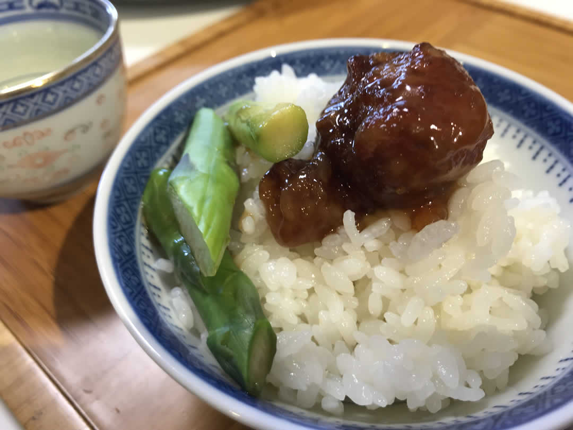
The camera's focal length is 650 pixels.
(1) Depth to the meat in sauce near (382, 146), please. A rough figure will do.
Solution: ~13 centimeters
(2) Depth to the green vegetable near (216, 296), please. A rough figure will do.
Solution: ~14 centimeters
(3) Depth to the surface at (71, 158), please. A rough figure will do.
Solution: ~17 centimeters
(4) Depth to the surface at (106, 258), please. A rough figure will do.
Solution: ~14 centimeters
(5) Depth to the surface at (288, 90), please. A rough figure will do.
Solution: ~18 centimeters
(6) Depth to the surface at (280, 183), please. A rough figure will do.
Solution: ~15 centimeters
